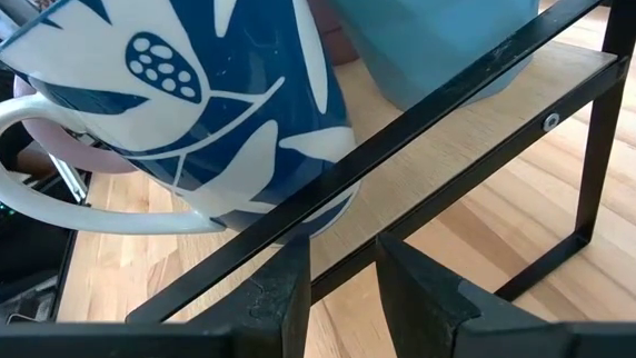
Prompt: How far from the camera would you say the point at (195, 52) is, in cm?
Response: Maybe 8.4 cm.

Prompt: How far does the camera sit from the point at (593, 176), in cm?
Response: I'd estimate 18.7 cm.

Prompt: How far apart, point to point, are the point at (593, 176) and the point at (252, 72), in cm?
Response: ~18.6 cm

Prompt: Which has more distance from the camera: the point at (504, 36) or the point at (88, 186)?
Response: I'd go with the point at (88, 186).

Prompt: From the camera's point of view, is the point at (301, 43) or the point at (277, 302) farther away?
Response: The point at (301, 43) is more distant.

Prompt: Camera distance of the point at (252, 72), in cm?
Response: 9.4 cm from the camera.

